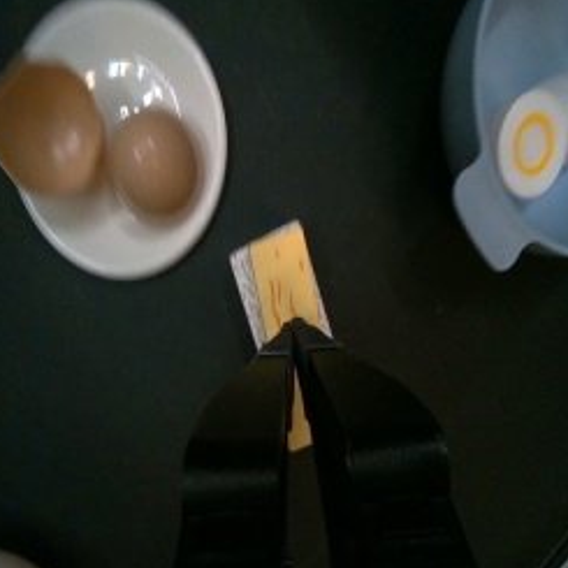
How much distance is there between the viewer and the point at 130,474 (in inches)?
7.80

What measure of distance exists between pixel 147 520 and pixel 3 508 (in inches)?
2.95

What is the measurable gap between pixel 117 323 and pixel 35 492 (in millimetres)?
82

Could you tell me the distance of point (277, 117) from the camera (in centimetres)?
20.0

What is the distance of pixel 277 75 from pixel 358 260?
0.297 feet

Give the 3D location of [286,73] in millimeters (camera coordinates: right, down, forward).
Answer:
(1, -87, 199)

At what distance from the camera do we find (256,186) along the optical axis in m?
0.202

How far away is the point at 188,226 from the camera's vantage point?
195 mm

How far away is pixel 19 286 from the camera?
0.605 feet

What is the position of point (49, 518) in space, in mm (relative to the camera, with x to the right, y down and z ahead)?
(-127, 95, 194)

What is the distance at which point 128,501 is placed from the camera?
7.81 inches

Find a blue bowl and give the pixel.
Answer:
(481, 205)

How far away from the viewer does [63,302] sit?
7.39 inches

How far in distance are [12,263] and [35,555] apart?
119 mm

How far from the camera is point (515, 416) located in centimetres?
23.5

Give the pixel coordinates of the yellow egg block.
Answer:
(274, 284)
